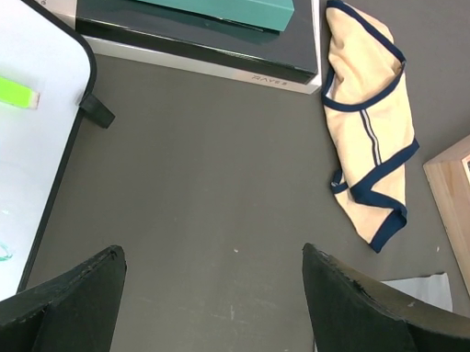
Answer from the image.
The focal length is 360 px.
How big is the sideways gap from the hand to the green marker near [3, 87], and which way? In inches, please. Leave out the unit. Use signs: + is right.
-5.1

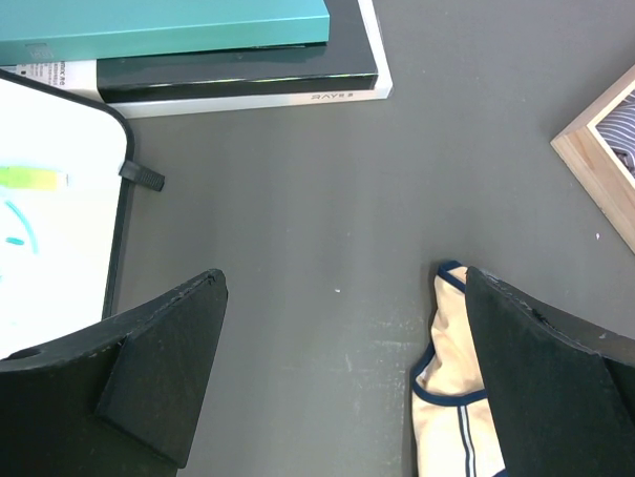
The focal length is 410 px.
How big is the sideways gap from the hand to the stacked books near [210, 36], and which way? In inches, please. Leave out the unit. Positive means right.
-4.0

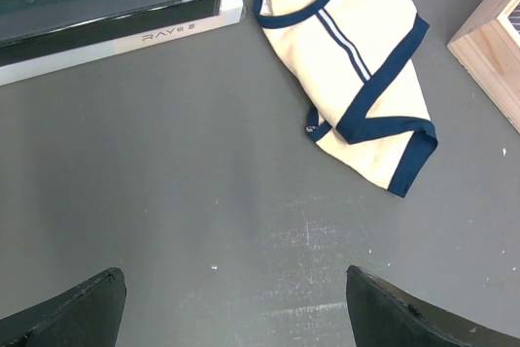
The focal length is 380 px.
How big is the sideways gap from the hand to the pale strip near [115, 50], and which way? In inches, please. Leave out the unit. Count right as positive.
-3.2

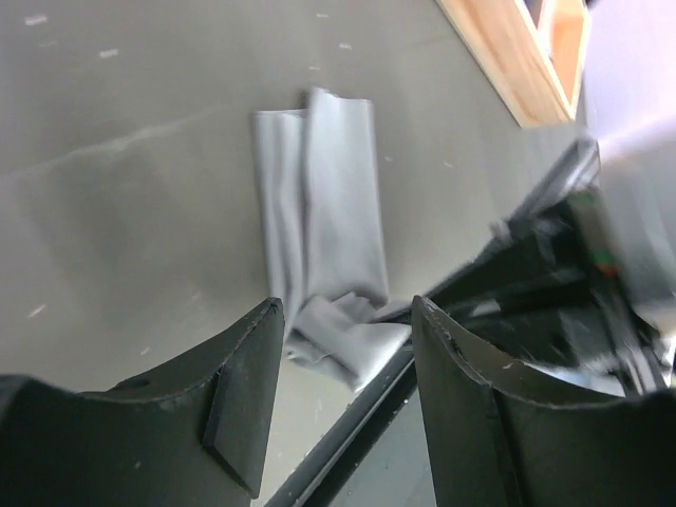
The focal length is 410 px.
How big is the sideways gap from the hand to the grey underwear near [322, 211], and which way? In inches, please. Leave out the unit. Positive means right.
-0.5

